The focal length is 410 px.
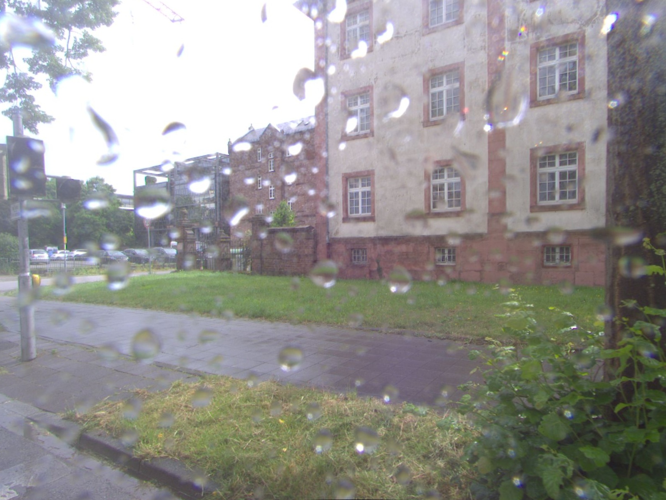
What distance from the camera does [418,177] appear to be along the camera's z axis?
1553 cm

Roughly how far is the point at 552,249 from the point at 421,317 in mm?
8190

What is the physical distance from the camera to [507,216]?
44.6 feet

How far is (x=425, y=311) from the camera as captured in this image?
25.3 feet

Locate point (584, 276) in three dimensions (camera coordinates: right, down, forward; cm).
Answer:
(783, 79, 1229)

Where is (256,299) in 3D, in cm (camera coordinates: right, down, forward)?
(-181, 114, 978)

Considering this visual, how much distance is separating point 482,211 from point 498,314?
25.7ft

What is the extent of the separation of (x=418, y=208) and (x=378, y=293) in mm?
5945

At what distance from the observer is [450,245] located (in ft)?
48.4

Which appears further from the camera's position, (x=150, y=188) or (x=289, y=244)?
(x=150, y=188)

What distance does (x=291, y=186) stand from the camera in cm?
5994

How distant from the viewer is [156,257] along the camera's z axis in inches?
1322

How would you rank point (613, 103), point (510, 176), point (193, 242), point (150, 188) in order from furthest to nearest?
point (150, 188) → point (193, 242) → point (510, 176) → point (613, 103)

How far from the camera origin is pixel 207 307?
30.3ft

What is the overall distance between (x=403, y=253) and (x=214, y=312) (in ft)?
29.0

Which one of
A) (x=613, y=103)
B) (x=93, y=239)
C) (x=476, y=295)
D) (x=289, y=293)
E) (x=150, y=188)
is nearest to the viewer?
(x=613, y=103)

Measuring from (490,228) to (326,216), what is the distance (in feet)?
23.3

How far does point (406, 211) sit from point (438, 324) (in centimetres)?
971

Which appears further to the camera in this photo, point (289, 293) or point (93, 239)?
point (93, 239)

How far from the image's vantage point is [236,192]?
67.1 metres

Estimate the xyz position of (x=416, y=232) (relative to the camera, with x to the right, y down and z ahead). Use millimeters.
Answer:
(3212, -642, 15585)

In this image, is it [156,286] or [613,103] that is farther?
[156,286]

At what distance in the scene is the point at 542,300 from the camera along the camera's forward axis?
26.8ft
